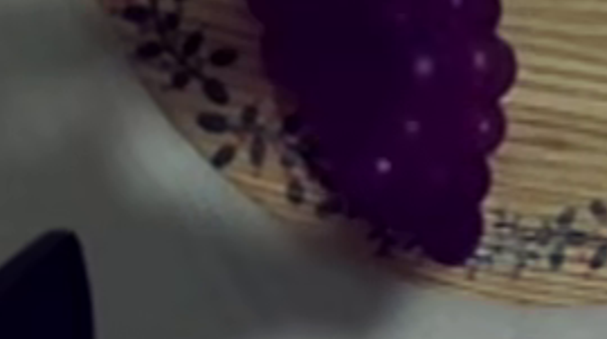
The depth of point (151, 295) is 27.9 cm.
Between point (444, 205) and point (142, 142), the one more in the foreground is point (444, 205).
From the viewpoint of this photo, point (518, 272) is 26.7 cm away.
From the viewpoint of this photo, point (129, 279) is 27.8 cm away.
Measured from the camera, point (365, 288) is 27.9 cm away.
